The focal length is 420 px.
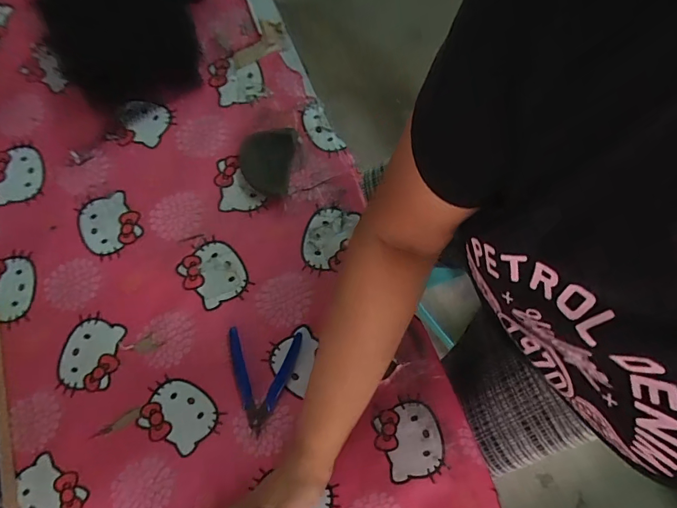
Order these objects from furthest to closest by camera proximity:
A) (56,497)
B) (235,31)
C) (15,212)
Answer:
1. (235,31)
2. (15,212)
3. (56,497)

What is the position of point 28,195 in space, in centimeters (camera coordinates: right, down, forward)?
(-40.3, -7.6, 53.6)

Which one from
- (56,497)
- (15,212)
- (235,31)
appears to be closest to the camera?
(56,497)

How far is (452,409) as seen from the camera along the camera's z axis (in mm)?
476

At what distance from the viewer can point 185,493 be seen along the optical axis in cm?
45.6

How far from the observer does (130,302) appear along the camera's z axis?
502 millimetres

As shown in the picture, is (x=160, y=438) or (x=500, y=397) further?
(x=500, y=397)

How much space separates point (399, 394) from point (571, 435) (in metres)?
0.220

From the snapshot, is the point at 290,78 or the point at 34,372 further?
the point at 290,78

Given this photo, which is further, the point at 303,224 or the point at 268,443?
the point at 303,224

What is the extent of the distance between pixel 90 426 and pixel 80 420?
0.013 meters

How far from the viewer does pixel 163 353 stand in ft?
1.606

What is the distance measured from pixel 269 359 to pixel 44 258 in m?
0.307

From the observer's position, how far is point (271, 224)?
531mm

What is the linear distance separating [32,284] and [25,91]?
268 mm

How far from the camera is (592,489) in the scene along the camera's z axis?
1.055 meters

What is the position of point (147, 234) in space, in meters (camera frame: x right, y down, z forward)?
(-0.242, -0.025, 0.524)

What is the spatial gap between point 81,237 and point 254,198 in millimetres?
220

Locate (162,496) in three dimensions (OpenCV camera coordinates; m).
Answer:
(-0.194, 0.266, 0.454)

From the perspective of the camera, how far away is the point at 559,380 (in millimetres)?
306

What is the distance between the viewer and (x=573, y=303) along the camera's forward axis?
0.258 metres

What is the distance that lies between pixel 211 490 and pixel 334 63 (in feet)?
3.684

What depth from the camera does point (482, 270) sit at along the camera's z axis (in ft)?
1.053
